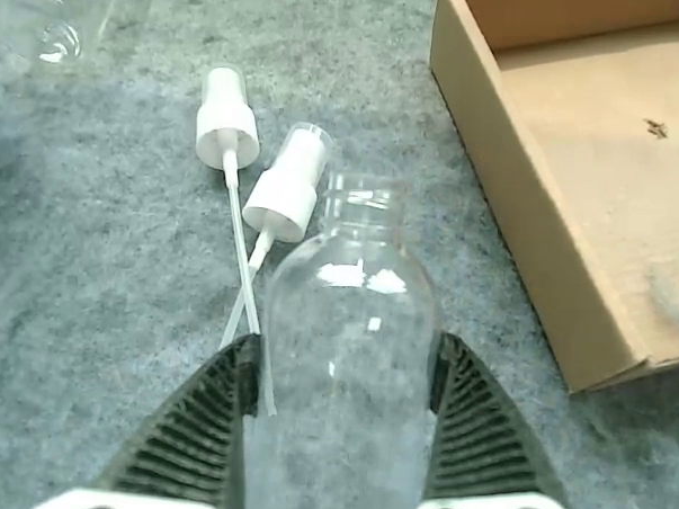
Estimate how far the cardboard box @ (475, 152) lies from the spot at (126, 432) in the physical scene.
15.4 cm.
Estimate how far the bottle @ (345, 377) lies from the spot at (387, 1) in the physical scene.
18.9 cm.
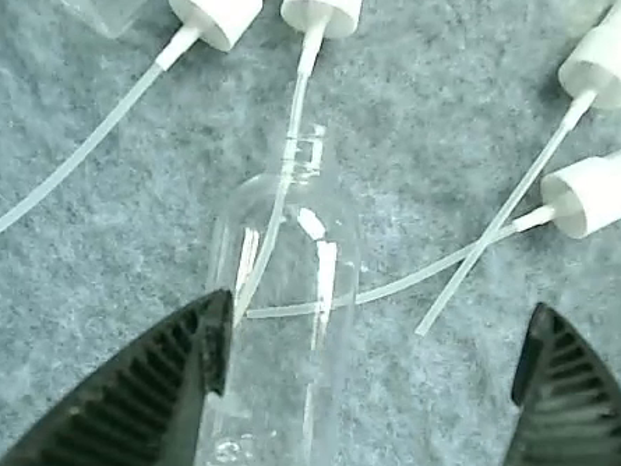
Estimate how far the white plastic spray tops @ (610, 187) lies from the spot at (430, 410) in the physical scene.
9.1 cm.
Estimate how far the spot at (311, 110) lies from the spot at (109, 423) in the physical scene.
13.1 cm.
